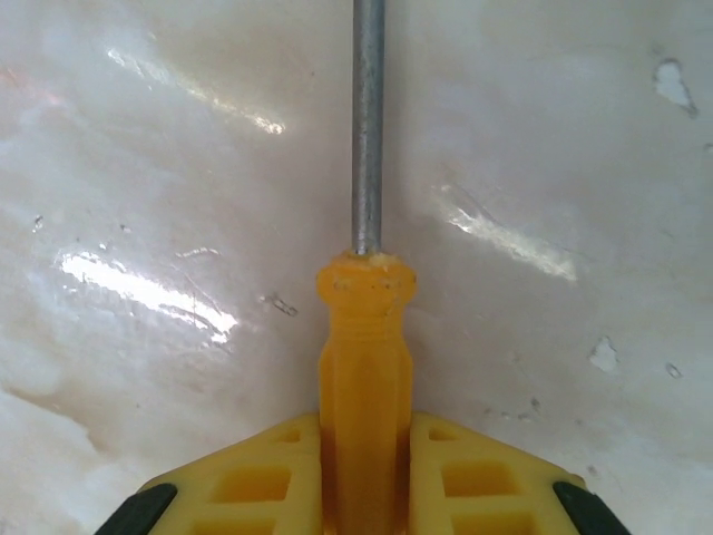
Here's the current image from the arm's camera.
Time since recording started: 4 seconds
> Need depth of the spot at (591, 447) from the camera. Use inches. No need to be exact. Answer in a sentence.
Its depth is about 4 inches.
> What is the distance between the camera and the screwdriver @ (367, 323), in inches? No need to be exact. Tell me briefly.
3 inches or so.
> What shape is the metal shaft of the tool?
Long, straight and thin
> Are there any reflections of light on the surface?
Yes, several bright streaks of glare shine off the glossy surface.
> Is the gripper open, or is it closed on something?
It is closed on the yellow-orange handle of a tool.
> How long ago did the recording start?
4 seconds
